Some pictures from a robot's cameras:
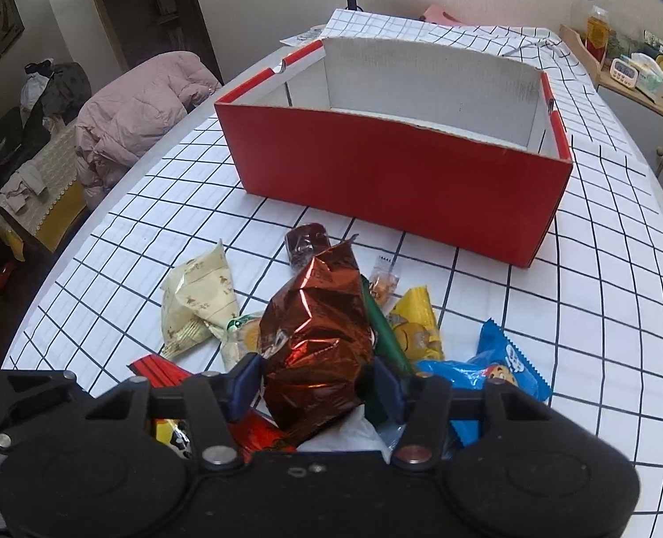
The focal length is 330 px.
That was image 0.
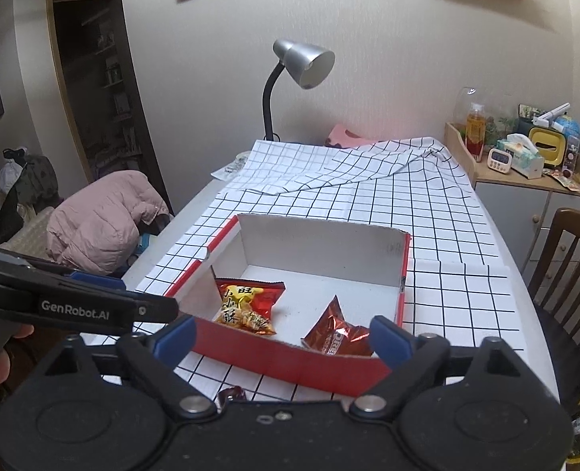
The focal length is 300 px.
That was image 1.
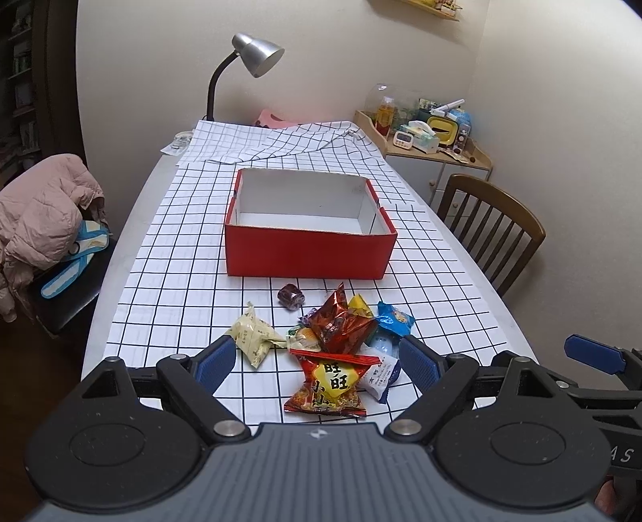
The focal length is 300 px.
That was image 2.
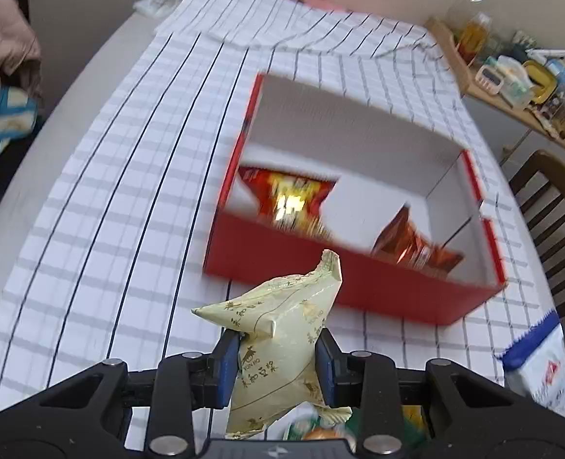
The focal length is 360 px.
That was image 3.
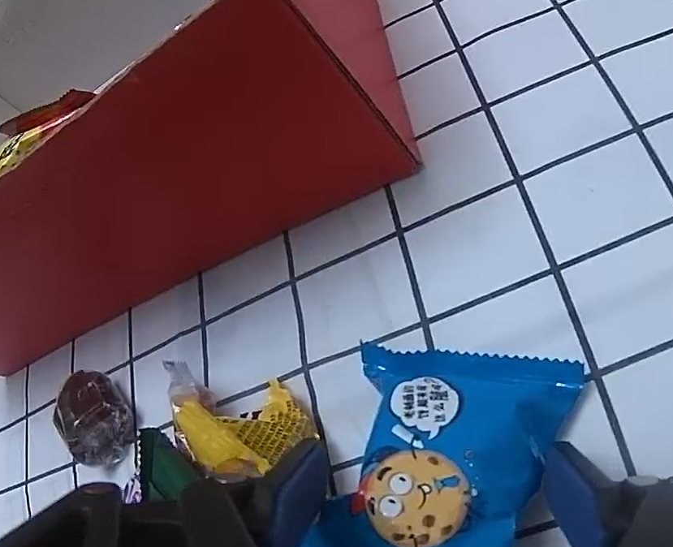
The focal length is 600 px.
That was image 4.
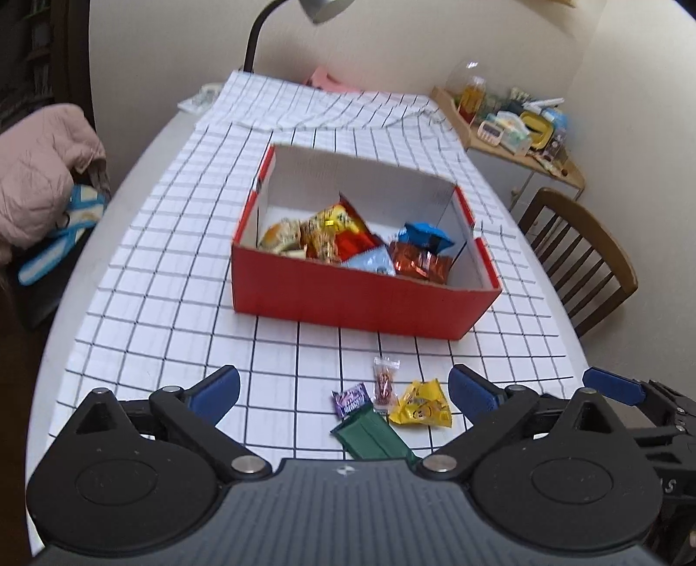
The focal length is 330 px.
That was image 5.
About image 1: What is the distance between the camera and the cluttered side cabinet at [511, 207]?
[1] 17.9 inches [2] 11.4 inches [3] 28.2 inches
[3] 28.2 inches
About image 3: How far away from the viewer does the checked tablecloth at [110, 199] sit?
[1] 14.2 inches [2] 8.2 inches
[1] 14.2 inches
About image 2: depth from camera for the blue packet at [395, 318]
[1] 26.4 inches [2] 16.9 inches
[2] 16.9 inches
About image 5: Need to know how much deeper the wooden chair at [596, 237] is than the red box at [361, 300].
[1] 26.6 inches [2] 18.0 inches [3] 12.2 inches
[2] 18.0 inches
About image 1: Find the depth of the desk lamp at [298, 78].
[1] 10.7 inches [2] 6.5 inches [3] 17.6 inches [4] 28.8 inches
[4] 28.8 inches
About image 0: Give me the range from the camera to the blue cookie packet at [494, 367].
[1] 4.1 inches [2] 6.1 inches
[2] 6.1 inches
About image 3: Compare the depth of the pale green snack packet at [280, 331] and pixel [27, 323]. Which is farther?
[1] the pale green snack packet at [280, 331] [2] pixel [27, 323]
[2] pixel [27, 323]
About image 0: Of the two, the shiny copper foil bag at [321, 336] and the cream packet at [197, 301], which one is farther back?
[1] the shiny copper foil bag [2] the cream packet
[2] the cream packet
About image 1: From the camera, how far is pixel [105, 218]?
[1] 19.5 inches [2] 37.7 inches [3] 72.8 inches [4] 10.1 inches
[2] 37.7 inches
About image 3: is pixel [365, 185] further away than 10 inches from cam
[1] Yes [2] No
[1] Yes
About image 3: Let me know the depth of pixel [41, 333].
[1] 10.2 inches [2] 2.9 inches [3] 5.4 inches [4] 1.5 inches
[1] 10.2 inches
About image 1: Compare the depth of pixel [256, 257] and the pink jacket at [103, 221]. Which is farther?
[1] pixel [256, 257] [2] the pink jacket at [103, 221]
[2] the pink jacket at [103, 221]
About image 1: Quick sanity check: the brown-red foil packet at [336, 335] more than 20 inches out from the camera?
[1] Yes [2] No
[2] No
